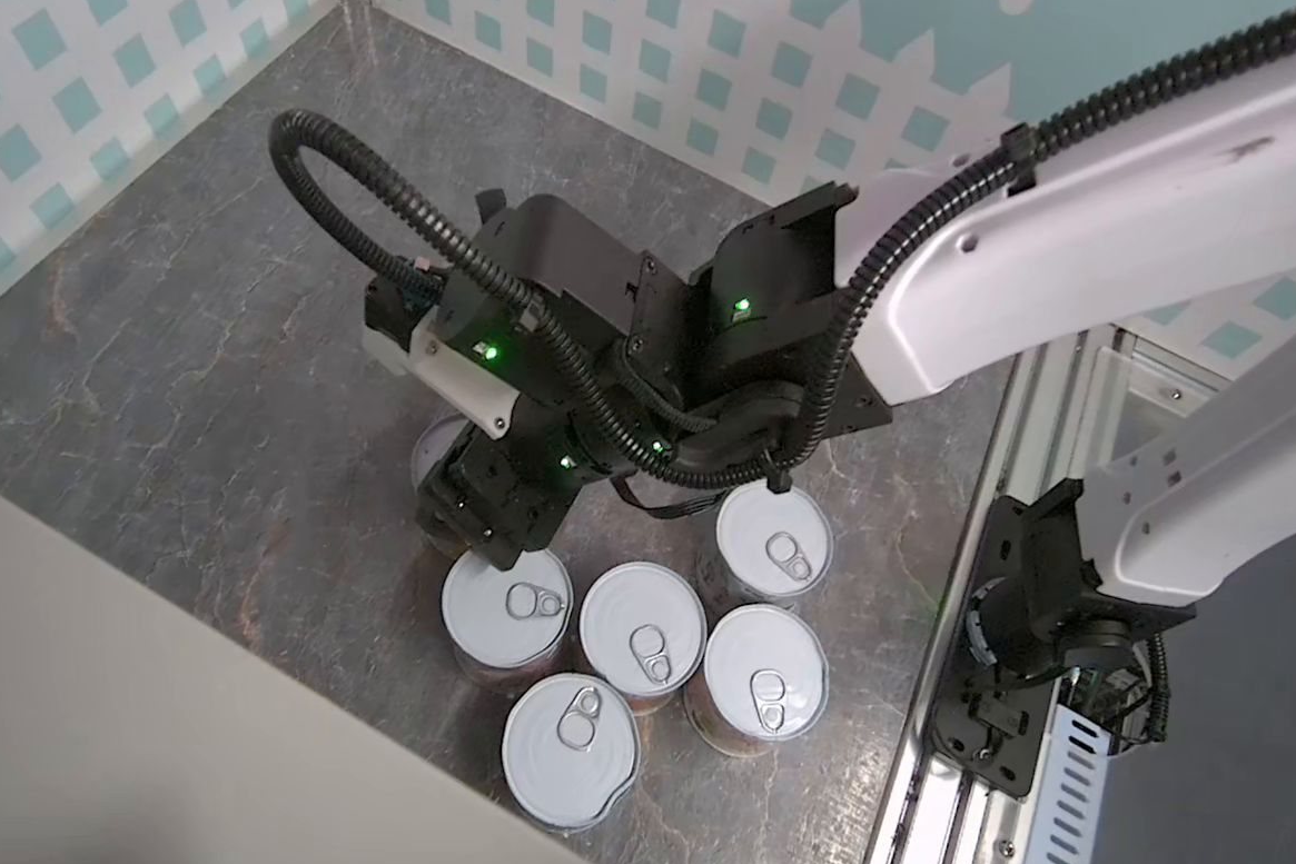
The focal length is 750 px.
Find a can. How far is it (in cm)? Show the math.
Location: (758, 692)
Edge pixels: (704, 658), (822, 711)
Span in the image = √((822 − 704)² + (711 − 658)²) = 129 px
True span ≈ 7.4 cm
Depth = focal length × true span ÷ span in the image = 750 × 7.4 ÷ 129 = 43.0 cm
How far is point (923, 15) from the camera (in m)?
0.545
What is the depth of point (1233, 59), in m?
0.192
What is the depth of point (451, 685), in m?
0.471
